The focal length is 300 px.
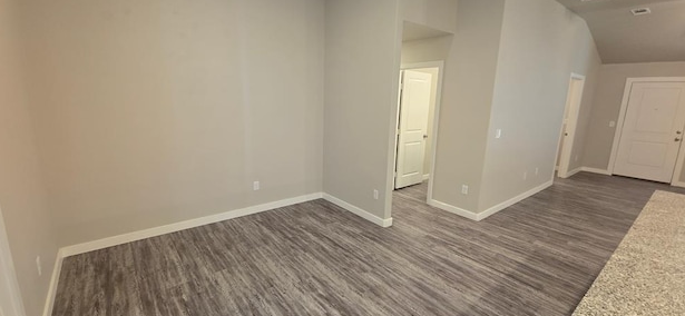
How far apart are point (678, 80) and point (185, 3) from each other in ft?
27.9

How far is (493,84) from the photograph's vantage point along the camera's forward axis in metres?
3.61

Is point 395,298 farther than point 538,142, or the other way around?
point 538,142

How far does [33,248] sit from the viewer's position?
2.01 m

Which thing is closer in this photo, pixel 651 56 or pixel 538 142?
pixel 538 142

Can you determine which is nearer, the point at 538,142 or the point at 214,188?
the point at 214,188

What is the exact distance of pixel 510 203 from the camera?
15.0 ft

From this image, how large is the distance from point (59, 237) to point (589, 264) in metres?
5.04

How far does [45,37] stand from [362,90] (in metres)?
3.00

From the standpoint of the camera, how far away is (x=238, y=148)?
369 centimetres

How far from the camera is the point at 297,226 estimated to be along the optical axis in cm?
362

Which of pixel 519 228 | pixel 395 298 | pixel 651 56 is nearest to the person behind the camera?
pixel 395 298

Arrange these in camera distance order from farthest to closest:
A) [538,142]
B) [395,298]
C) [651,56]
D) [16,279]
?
[651,56]
[538,142]
[395,298]
[16,279]

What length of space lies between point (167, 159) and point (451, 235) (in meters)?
3.28

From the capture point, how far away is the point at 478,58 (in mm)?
3715

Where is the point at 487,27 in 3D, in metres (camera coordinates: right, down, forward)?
(1.72, -1.56, 3.60)

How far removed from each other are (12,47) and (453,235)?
424 centimetres

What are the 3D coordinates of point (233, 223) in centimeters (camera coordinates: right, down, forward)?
(-133, 80, 365)

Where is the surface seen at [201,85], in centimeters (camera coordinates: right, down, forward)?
(-156, -80, 329)

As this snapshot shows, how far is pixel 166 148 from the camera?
319 cm

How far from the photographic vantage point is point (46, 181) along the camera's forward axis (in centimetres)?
261

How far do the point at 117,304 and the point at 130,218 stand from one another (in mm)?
1148

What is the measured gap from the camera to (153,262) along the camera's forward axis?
2765 millimetres
